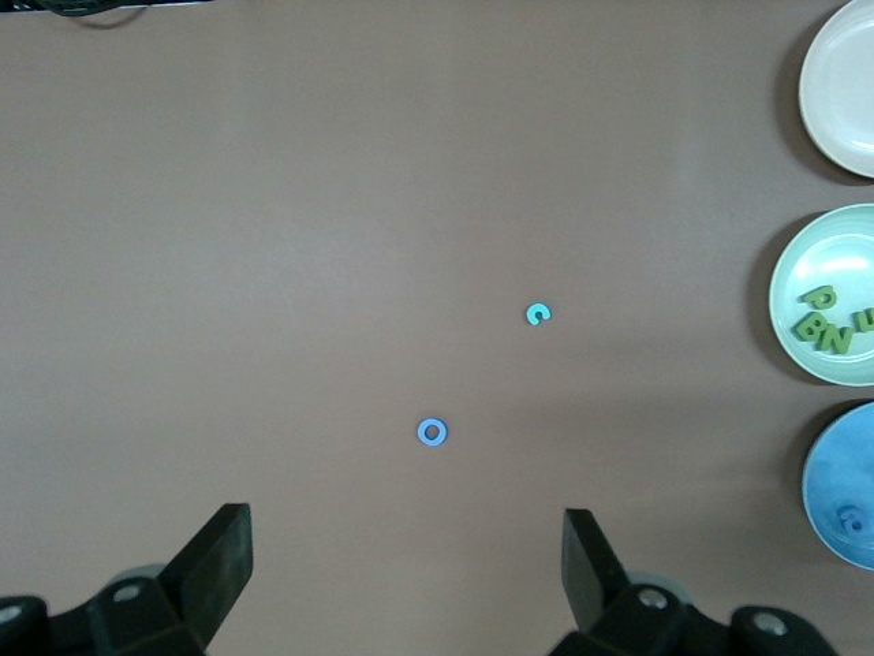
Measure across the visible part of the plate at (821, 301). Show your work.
True size ~ 17.6 cm
Opposite edges: (821, 216), (821, 377)
Size in the image = 377 - 216 = 161 px
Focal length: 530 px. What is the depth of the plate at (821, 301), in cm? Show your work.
Distance = focal length * true size / size in the image = 530 * 17.6 / 161 = 57.9 cm
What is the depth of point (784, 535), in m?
0.613
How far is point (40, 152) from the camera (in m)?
0.622
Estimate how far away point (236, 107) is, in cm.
60.9
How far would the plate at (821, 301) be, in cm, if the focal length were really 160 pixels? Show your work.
Distance = focal length * true size / size in the image = 160 * 17.6 / 161 = 17.5 cm
